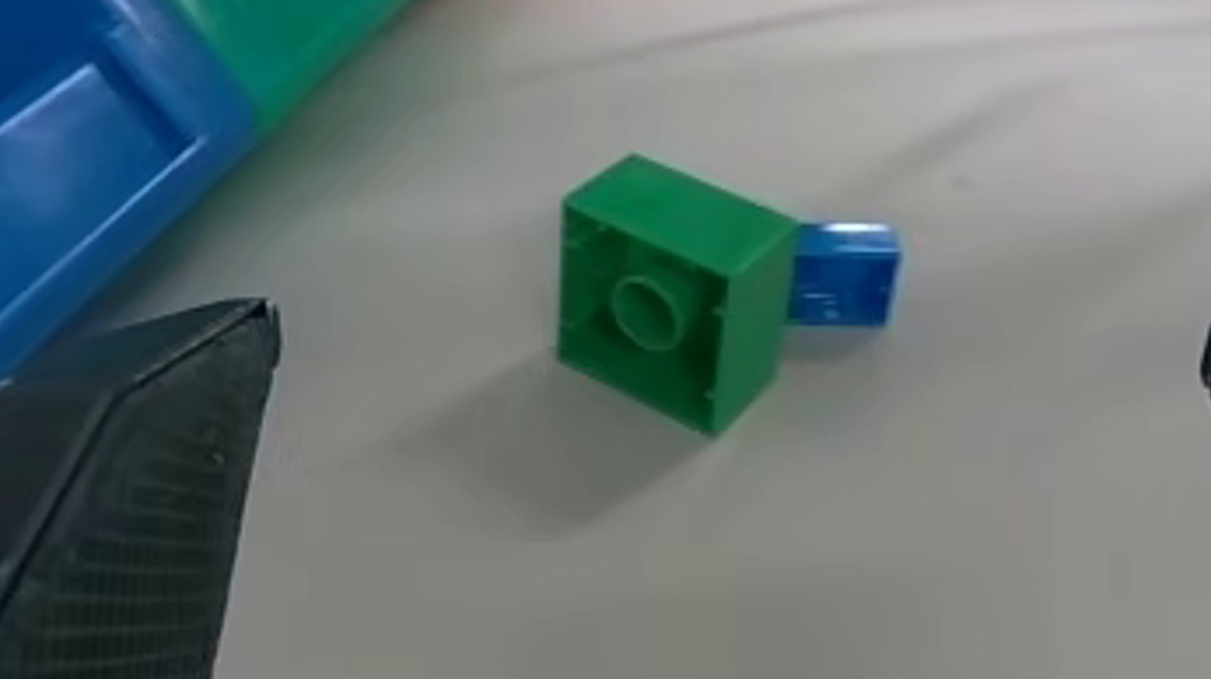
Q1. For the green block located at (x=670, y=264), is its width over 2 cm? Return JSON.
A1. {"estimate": true}

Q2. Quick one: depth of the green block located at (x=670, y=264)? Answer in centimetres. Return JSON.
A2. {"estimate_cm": 21.3}

